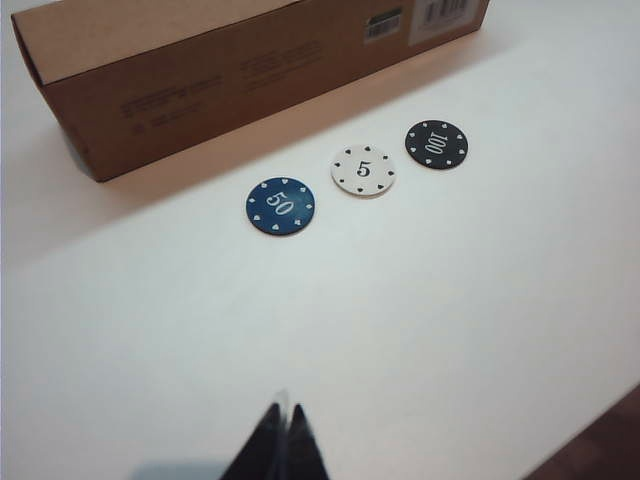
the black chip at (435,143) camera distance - 28.2 cm.
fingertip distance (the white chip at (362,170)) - 19.3 cm.
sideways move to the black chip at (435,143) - Right: 7.3 cm.
